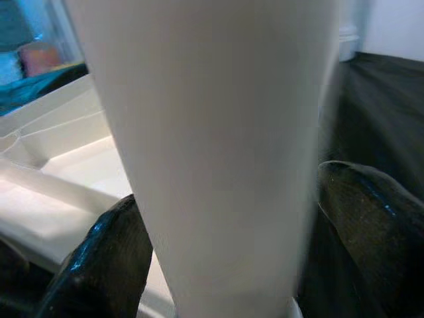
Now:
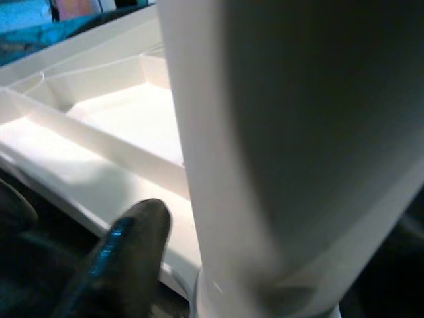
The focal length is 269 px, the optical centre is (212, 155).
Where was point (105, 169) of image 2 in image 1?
[81, 221]
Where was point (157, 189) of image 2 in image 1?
hidden
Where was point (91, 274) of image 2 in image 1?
on the gripper
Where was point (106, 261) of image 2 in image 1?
on the gripper
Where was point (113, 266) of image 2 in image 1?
on the gripper
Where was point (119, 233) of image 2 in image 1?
on the gripper
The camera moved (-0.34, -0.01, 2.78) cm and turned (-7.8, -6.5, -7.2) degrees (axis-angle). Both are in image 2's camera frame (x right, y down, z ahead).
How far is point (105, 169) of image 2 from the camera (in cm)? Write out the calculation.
In image 1: (81, 221)
Lens distortion: small
Corrected for the turn = (81, 221) rotated by (7.8, 6.5, 7.2) degrees = (115, 167)
Shift in x = 115 − 105 = 10 px
Pixels from centre = 115 − 212 = -97 px
Depth = (focal length × move right − pixels from centre × move ahead) ÷ shift = (269 × (-0.34) − (-97) × 2.78) ÷ 10 = (-91.46 − (-269.66)) ÷ 10 = 178.2 ÷ 10 = 17.8 cm
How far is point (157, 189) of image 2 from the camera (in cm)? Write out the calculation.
In image 1: hidden, so can't triangulate
Depth ≈ 15.7 cm
